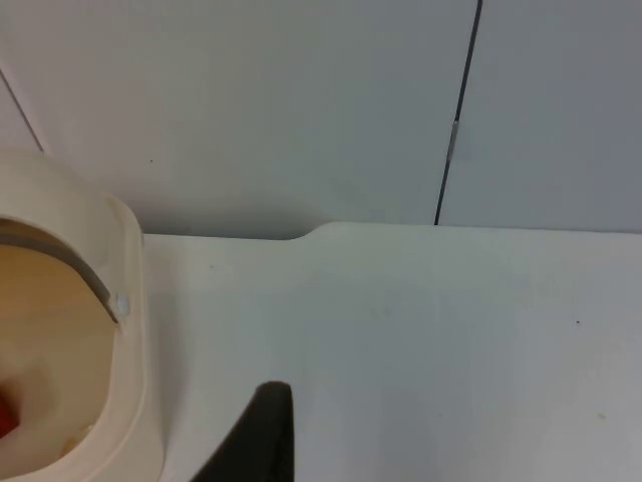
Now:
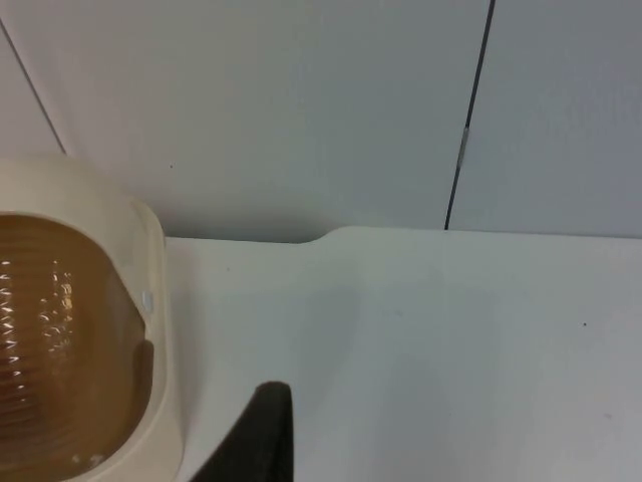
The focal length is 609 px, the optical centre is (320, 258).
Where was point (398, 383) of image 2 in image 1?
[387, 383]
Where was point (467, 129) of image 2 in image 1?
[457, 122]
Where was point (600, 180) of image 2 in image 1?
[593, 173]
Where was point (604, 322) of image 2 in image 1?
[598, 319]
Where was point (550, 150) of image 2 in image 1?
[541, 142]
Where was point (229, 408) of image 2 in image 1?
[212, 410]
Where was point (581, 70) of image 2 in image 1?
[573, 59]
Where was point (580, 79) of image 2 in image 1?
[572, 69]
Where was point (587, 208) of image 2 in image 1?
[580, 202]
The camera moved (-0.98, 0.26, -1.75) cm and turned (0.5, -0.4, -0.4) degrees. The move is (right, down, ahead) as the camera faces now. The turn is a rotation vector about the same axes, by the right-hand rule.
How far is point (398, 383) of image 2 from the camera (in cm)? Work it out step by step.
Match in image 1: (387, 383)
Lens distortion: small
Corrected for the turn = (387, 383) rotated by (-0.5, 0.4, 0.4) degrees = (391, 389)
Parallax in x = 391 - 398 = -7 px, too small to triangulate
Depth: about 57.2 cm
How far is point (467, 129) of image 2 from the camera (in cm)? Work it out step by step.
Match in image 1: (457, 122)
Lens distortion: small
Corrected for the turn = (457, 122) rotated by (-0.5, 0.4, 0.4) degrees = (462, 128)
Parallax in x = 462 - 467 = -5 px, too small to triangulate
Depth: about 56.4 cm
